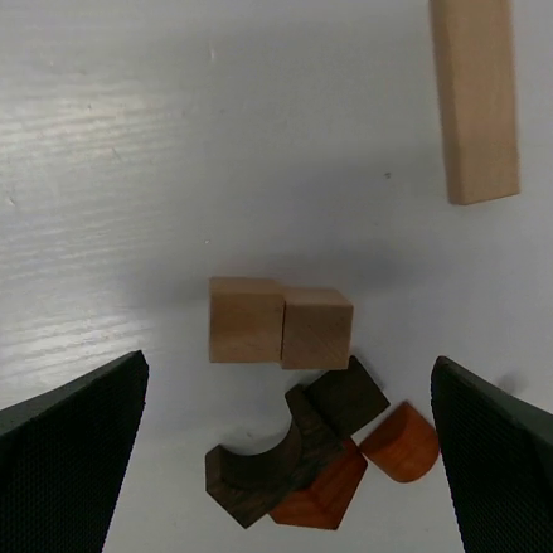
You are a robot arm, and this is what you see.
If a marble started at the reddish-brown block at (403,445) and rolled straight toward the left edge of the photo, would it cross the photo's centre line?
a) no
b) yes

b) yes

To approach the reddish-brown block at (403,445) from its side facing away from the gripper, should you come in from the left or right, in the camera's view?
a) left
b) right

b) right

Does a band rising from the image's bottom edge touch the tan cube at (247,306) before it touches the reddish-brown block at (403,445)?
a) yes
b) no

b) no

